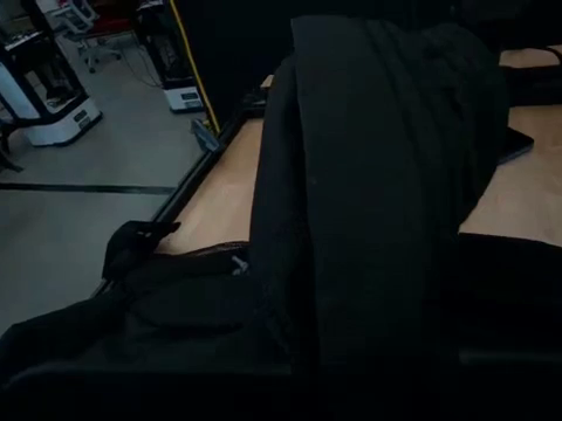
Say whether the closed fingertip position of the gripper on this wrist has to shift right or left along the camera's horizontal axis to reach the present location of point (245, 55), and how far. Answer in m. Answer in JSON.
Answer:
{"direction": "left", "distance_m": 0.141}

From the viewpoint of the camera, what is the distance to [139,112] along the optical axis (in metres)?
3.235

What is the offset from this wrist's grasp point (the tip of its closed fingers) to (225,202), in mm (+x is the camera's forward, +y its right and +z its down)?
(415, -85, -31)

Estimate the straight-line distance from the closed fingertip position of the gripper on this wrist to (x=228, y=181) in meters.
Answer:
0.462

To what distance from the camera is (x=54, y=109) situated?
10.076 feet

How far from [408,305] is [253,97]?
2.233 feet

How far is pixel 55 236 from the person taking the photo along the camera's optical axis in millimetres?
2146

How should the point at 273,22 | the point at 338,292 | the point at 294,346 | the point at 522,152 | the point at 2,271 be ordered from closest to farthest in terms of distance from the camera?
the point at 294,346 → the point at 338,292 → the point at 522,152 → the point at 273,22 → the point at 2,271

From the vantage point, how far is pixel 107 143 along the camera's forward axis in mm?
2937

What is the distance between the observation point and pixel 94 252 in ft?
6.420

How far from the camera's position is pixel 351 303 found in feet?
0.253

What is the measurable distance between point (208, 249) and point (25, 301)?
183.6 cm

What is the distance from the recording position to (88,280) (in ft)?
5.938

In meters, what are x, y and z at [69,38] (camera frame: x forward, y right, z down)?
(4.044, -2.287, -1.869)

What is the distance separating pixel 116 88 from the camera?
3837mm

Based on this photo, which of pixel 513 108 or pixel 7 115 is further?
pixel 7 115

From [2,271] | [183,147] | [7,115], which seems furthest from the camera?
[7,115]

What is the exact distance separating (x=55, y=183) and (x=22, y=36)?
120.0 centimetres

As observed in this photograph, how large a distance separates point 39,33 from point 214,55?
2.284 meters

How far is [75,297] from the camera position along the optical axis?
174.1 cm

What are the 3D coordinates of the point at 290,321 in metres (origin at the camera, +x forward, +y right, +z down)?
(0.069, 0.002, 0.020)

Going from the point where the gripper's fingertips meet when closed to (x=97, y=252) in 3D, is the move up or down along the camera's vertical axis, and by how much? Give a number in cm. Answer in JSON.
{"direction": "down", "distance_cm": 19.7}

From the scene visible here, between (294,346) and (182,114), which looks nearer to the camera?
(294,346)

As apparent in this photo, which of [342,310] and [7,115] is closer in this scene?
[342,310]

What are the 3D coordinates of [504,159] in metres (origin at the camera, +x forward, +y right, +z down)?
(0.450, 0.264, -0.060)

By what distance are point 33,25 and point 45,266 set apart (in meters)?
2.100

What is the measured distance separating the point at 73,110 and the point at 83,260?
179.7 cm
